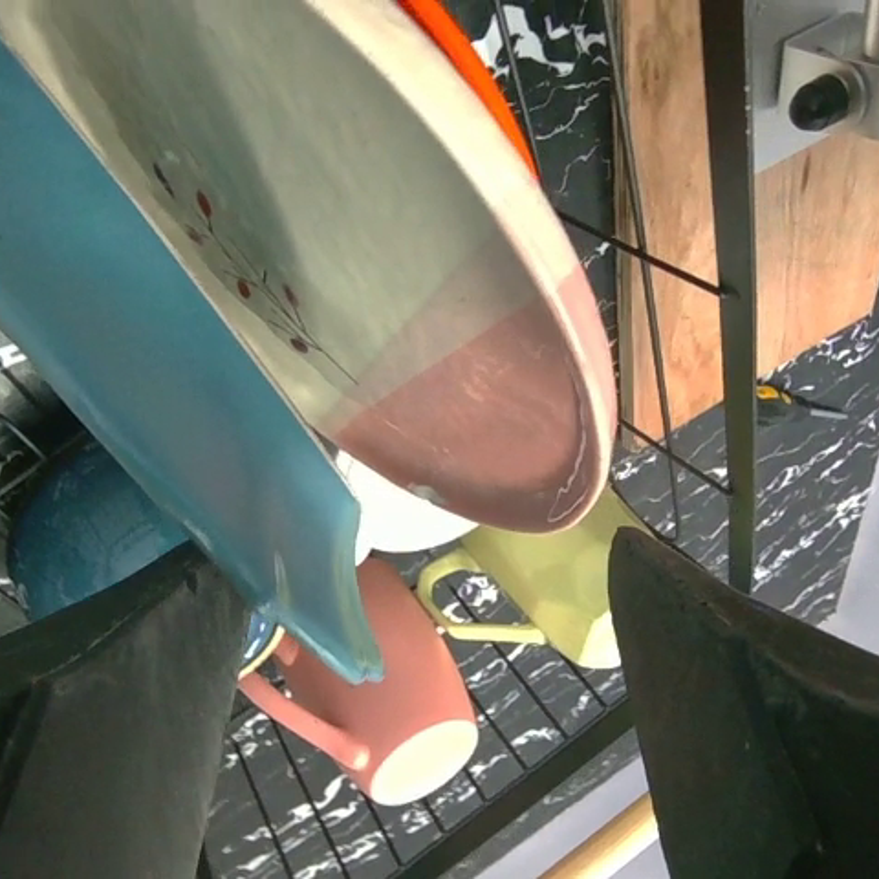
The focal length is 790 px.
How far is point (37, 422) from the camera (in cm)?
31.2
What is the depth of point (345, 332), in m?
0.234
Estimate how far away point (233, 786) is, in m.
0.535
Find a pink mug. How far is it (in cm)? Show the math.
Position in the image: (394, 727)
Edges: (322, 751), (440, 639)
Size in the image = sqrt((440 - 322)^2 + (751 - 639)^2) = 163 px
Actual size ≈ 7.7 cm
Distance = focal length * actual size / size in the image = 790 * 7.7 / 163 = 37.3 cm
